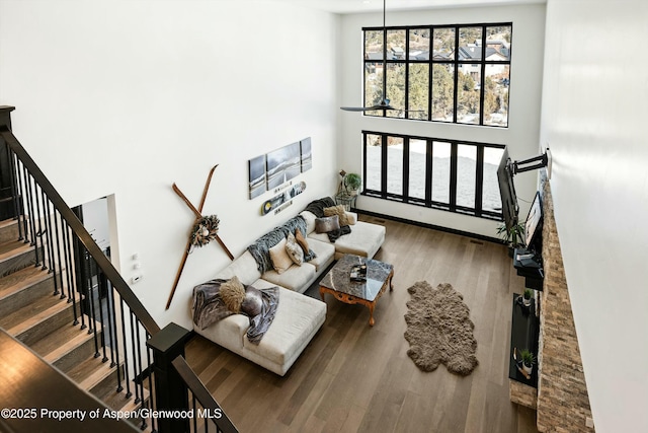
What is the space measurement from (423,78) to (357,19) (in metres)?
1.84

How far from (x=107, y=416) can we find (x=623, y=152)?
171 centimetres

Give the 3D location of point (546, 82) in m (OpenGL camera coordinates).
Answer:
(3.12, 1.87, -6.46)

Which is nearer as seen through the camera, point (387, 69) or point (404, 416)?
point (404, 416)

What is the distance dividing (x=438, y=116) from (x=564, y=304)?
19.5 ft

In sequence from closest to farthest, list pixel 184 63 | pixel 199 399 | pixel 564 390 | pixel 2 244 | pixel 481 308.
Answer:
pixel 199 399 < pixel 2 244 < pixel 564 390 < pixel 184 63 < pixel 481 308

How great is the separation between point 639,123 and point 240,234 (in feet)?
20.6

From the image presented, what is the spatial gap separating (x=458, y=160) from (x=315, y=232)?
328cm

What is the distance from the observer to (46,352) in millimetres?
3107

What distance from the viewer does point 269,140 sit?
766 centimetres

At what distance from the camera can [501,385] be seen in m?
5.49

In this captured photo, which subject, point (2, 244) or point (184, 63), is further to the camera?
point (184, 63)

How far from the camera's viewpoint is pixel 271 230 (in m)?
7.99

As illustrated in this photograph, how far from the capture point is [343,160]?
34.3 feet

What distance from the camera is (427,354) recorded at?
6.00 metres

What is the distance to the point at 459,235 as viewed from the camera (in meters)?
9.59

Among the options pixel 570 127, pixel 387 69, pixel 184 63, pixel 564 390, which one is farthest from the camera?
pixel 387 69

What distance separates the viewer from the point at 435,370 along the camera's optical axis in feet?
18.9

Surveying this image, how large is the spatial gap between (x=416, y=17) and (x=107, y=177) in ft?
21.7

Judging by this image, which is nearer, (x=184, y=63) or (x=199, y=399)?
(x=199, y=399)

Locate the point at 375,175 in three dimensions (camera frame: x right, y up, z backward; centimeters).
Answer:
(116, 92, -1041)

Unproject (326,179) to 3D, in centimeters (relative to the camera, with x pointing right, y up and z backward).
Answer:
(5, 79, -997)

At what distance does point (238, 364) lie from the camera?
19.4ft
